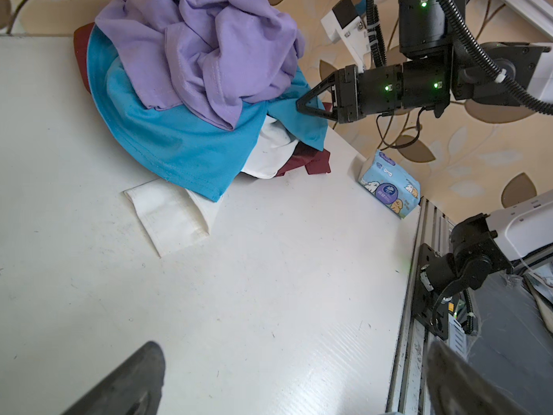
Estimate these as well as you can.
Looking down the gripper's axis, how far ahead of the tips is the lilac garment at (209, 48)? A rough figure will do.
34 cm.
how to center the jaws on the lilac garment at (209, 48)? left or right, up or down, how much
A rough figure will do.
11 cm left and 11 cm up.
Is the blue cloth at (193, 153) at a distance of less than 13 cm from the tips of the gripper fingers?
No.
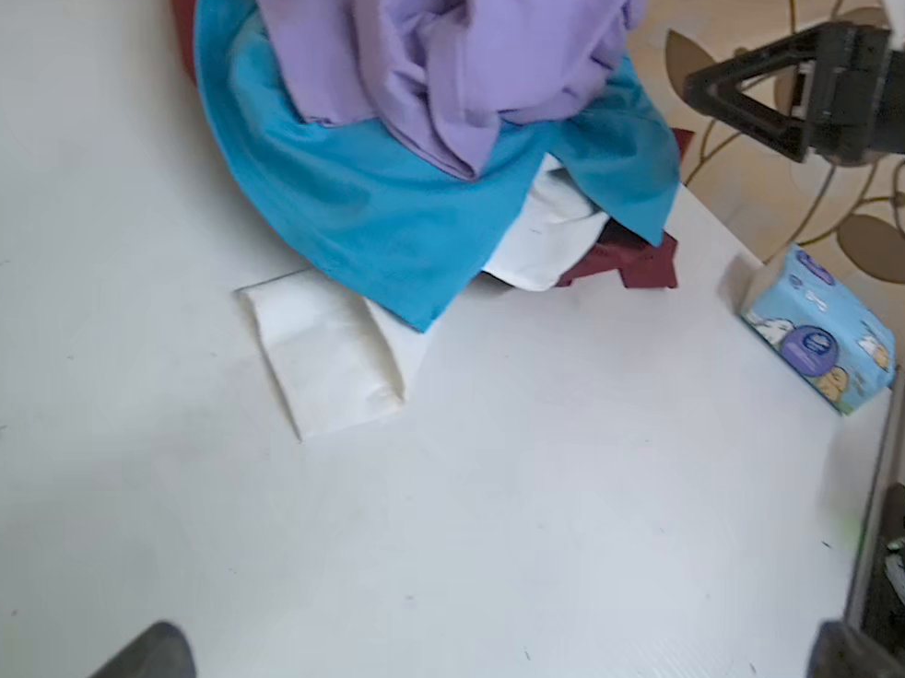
Looking down the gripper's axis, how far ahead of the tips is the blue cloth at (397, 227)? A rough figure will do.
30 cm.
how to center the jaws on the lilac garment at (452, 5)? left or right, up or down, how much
A rough figure will do.
3 cm left and 7 cm up.
